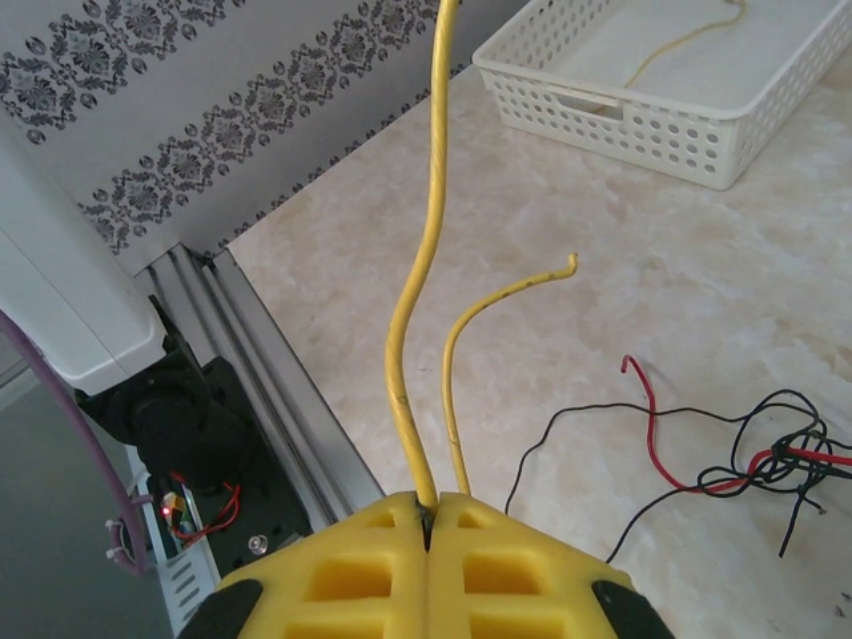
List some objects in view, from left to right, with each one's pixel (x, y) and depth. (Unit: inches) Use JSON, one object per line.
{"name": "white plastic basket", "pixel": [700, 112], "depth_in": 13.9}
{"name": "black wire", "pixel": [783, 463], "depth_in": 11.5}

